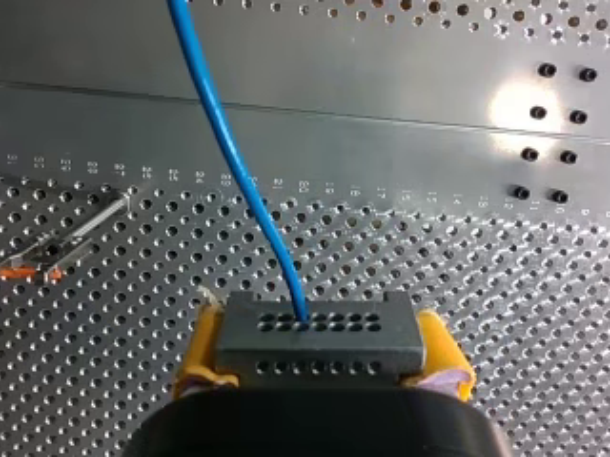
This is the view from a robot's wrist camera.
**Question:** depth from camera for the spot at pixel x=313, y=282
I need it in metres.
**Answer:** about 0.46 metres

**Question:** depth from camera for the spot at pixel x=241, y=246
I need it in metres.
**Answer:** about 0.46 metres

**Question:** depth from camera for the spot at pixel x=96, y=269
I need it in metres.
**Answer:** about 0.46 metres

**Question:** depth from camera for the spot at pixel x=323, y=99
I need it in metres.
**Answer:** about 0.42 metres

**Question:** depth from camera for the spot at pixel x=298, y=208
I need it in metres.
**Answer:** about 0.45 metres

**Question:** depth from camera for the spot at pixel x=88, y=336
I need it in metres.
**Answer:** about 0.48 metres

